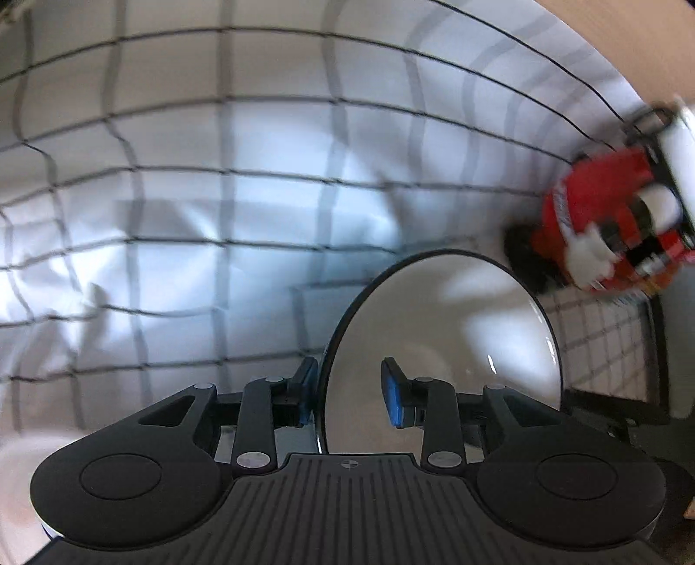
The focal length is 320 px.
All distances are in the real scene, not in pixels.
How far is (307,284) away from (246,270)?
38 mm

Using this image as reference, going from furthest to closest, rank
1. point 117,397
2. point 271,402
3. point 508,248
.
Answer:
point 508,248 > point 117,397 > point 271,402

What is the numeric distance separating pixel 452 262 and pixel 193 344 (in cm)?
15.2

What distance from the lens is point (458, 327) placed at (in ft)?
0.619

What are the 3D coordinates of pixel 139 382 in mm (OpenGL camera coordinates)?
(-124, -58, -159)

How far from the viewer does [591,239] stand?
15.6cm

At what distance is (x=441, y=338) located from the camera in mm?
189

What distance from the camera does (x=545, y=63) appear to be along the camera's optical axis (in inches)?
5.15

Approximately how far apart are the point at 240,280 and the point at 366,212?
2.98 inches

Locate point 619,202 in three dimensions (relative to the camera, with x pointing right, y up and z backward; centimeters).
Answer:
(16.7, 5.1, -14.3)

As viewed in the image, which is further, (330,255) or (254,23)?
(330,255)

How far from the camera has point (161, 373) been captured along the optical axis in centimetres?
16.5

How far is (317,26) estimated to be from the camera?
0.110m

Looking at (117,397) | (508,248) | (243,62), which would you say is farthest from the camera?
(508,248)

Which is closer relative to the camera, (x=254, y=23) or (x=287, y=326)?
(x=254, y=23)

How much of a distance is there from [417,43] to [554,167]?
0.189m

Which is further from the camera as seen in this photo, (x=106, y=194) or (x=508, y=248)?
(x=508, y=248)

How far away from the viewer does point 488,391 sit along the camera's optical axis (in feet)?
0.292

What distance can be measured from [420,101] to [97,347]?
23.5 cm

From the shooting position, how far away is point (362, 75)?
141 mm

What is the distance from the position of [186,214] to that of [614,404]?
11.73 inches

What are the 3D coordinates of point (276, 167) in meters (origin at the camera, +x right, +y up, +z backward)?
(-0.032, 0.053, -0.137)

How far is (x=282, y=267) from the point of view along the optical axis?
0.173m
